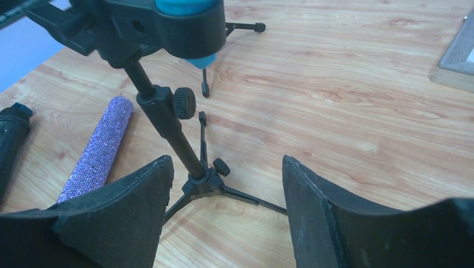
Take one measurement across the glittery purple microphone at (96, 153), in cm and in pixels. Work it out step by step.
Physical size ≈ 3.9 cm
Opposite edges: (85, 147), (112, 161)
Size in the image = √((112 - 85)² + (161 - 147)²) = 30 px
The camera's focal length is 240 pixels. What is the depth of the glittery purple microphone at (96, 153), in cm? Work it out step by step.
Depth = focal length · physical size / size in the image = 240 · 3.9 / 30 = 31.2 cm
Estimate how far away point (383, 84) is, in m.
0.319
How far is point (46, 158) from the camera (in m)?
0.381
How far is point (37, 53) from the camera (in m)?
0.609
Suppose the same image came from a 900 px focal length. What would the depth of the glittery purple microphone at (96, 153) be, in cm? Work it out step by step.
Depth = focal length · physical size / size in the image = 900 · 3.9 / 30 = 117.0 cm
